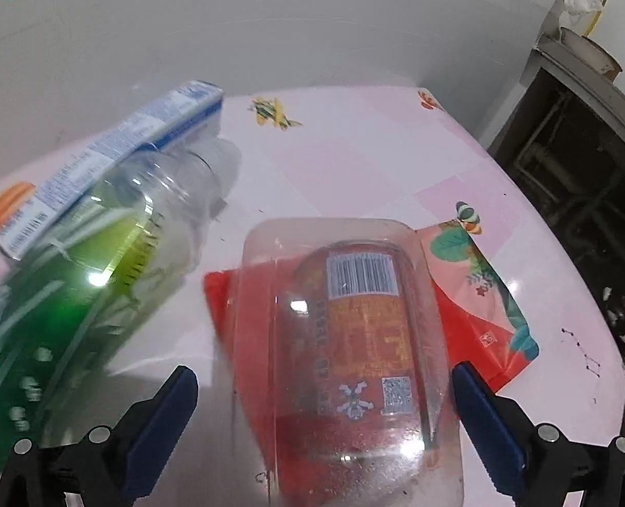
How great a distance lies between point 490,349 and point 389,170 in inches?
7.75

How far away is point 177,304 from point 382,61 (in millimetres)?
492

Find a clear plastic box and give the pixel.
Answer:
[351,353]

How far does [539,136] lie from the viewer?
1.068 m

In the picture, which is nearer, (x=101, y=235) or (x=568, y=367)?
(x=101, y=235)

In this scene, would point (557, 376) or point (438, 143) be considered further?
point (438, 143)

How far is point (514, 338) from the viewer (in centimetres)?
19.5

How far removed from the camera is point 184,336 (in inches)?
6.31

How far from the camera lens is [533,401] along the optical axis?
185 millimetres

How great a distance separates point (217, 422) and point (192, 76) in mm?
343

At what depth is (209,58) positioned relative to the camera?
0.981ft

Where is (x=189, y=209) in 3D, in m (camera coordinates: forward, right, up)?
(0.147, -0.060, 0.022)

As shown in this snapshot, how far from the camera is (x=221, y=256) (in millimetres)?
199

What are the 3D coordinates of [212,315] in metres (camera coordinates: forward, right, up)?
(0.171, -0.057, -0.034)

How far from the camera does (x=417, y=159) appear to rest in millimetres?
338

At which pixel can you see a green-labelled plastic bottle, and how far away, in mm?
[66,292], 98 mm

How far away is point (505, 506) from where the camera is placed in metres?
0.129

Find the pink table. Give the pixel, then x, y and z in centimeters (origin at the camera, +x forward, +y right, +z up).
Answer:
(376, 158), at (31.5, 6.5, 10.0)

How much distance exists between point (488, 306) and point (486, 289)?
1.4cm

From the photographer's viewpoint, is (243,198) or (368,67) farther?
(368,67)

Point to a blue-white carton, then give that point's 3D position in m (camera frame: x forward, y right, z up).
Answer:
(118, 146), at (0.166, -0.123, 0.070)

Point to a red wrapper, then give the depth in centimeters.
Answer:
(479,322), 20.3 centimeters
